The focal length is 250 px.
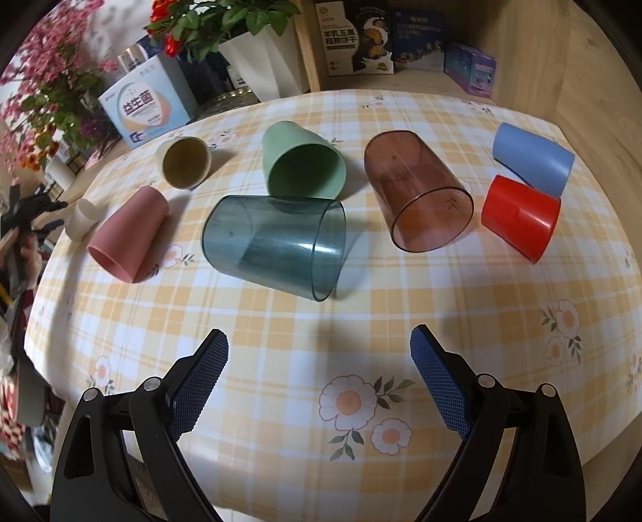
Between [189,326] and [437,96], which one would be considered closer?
[189,326]

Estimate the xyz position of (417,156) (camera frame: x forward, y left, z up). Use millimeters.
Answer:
(162, -75, 82)

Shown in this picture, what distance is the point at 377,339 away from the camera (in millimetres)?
164

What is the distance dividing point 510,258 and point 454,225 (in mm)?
70

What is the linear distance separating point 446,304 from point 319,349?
0.100m

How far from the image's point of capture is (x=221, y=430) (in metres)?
0.145

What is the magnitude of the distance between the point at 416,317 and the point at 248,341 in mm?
126

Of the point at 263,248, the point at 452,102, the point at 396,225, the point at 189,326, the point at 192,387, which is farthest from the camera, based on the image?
the point at 452,102

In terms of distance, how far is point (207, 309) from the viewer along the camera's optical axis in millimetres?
198

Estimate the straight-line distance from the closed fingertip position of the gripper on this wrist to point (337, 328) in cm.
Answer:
4.7

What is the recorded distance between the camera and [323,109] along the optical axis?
35.0cm

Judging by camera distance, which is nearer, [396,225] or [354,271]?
[396,225]

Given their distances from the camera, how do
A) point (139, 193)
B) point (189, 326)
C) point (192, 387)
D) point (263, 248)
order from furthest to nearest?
point (139, 193), point (189, 326), point (263, 248), point (192, 387)

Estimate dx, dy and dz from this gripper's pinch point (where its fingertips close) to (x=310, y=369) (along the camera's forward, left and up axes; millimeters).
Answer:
(32, 5, -35)

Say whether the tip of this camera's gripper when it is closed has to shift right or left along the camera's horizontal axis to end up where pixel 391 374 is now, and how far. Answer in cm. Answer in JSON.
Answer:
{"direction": "right", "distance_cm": 4.9}

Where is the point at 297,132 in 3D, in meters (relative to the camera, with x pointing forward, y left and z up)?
(0.199, 0.018, 0.120)

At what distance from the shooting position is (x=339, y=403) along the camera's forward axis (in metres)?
0.146

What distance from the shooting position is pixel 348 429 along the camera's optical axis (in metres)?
0.136

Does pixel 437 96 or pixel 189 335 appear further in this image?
pixel 437 96

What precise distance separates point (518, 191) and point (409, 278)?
123mm

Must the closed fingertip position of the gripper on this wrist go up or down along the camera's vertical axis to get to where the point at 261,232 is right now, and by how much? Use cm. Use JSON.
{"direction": "up", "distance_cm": 5.8}

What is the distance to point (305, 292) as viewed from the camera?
0.503ft

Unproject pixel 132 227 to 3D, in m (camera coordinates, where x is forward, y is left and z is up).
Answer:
(0.210, 0.198, 0.042)

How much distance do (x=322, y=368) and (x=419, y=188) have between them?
13.6cm

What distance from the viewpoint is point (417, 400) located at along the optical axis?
13.7cm

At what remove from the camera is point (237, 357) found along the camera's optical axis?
0.173 m

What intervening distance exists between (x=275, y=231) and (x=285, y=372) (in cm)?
9.7
